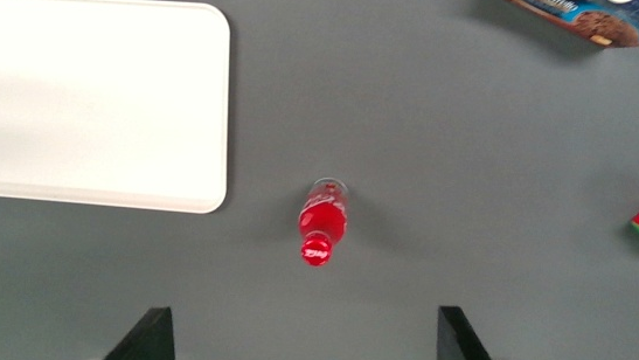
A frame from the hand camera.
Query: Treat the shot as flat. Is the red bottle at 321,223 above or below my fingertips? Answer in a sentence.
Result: In the shot, the red bottle at 321,223 is above the fingertips.
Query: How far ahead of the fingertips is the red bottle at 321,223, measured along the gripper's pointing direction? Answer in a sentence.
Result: Along the gripper's pointing direction, the red bottle at 321,223 lies ahead of the fingertips by 30.1cm.
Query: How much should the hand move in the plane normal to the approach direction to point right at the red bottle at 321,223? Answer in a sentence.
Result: In gripper coordinates, pointing the fingers straight at the red bottle at 321,223 calls for a shift of 0.1cm right and 5.0cm down.
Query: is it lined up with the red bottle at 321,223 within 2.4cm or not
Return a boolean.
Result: false
